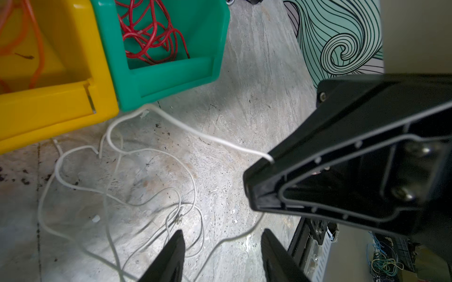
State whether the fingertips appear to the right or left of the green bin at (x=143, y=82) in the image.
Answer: Right.
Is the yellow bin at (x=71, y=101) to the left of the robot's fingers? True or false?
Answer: True.
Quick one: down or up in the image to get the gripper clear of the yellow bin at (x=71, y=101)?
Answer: Down.
